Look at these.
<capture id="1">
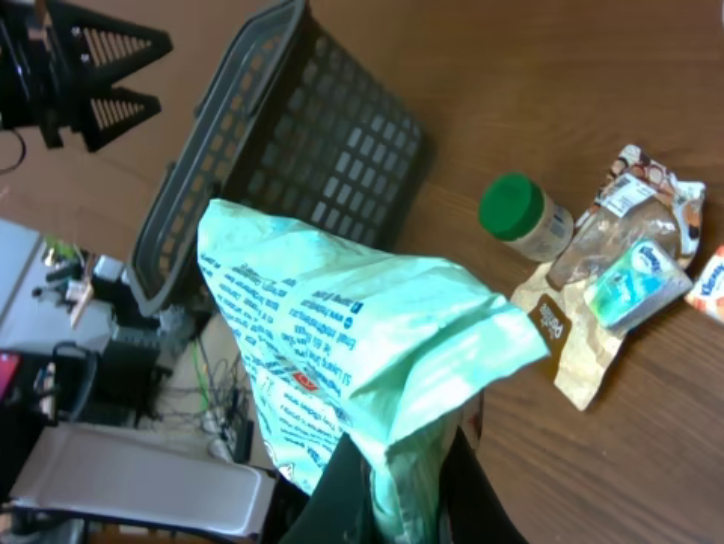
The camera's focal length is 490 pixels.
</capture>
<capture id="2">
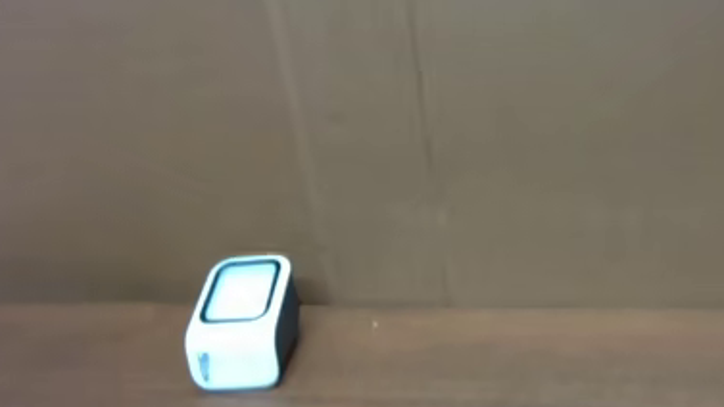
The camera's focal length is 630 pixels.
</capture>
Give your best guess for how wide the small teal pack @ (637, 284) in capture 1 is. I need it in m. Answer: 0.049 metres
